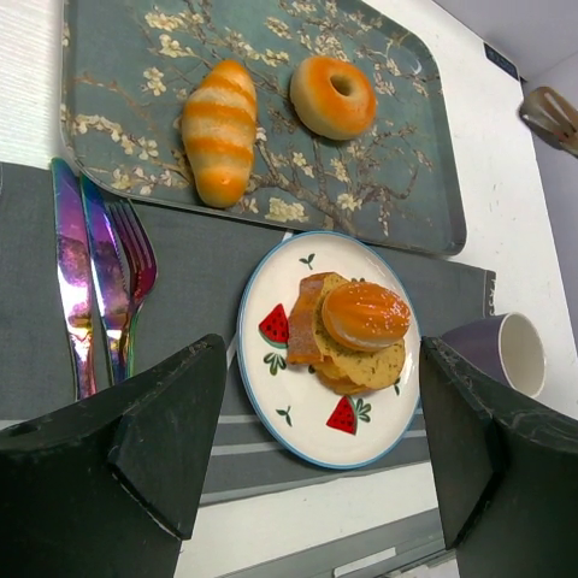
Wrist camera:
If the bagel started tipping sideways toward the roll, which side of the bagel, right or left as the camera sees it, would need a brace?
Left.
Which way, right or left in the camera's view, would the bagel move if kicked on the side turned toward the roll?
Right.
